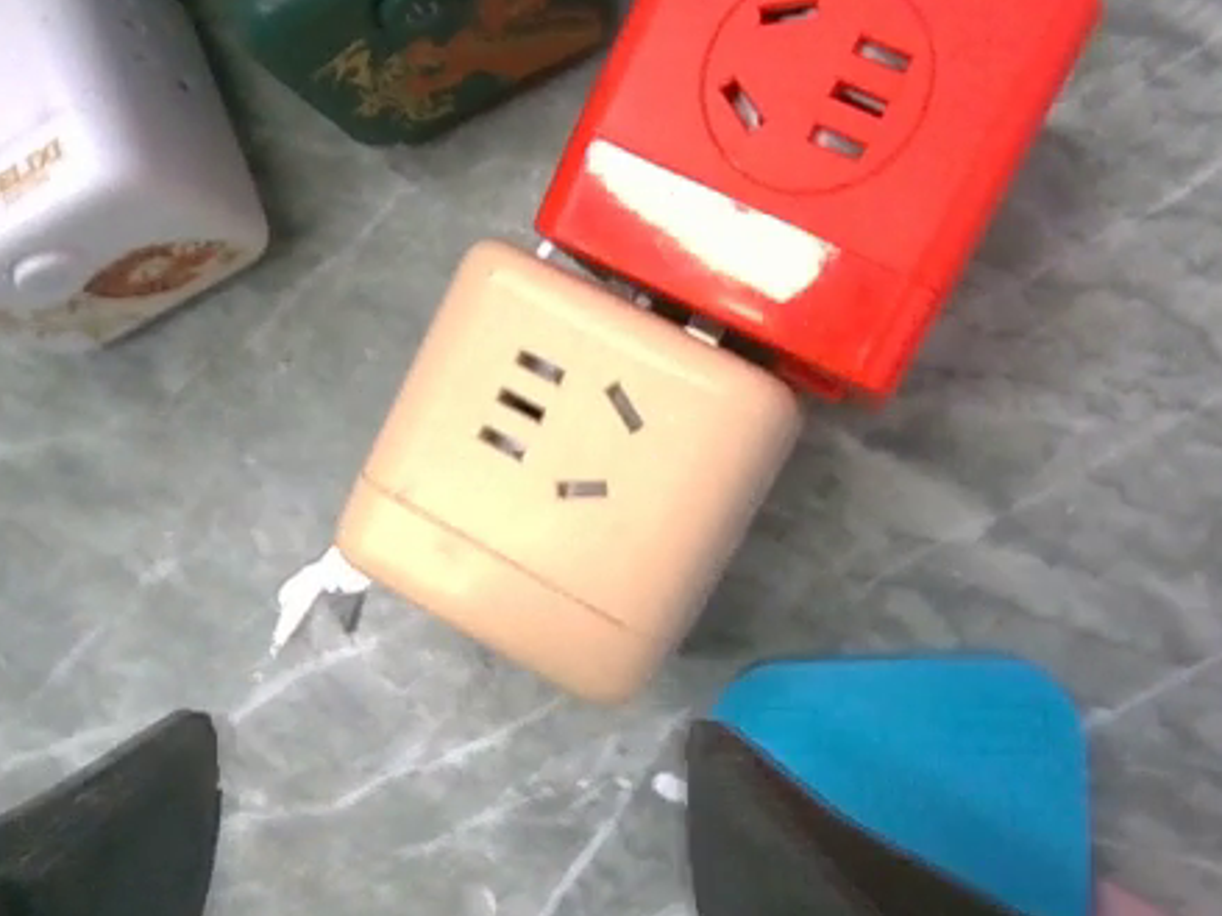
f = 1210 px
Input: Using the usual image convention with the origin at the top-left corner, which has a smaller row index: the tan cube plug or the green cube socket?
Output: the green cube socket
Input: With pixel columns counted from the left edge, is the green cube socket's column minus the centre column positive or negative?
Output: negative
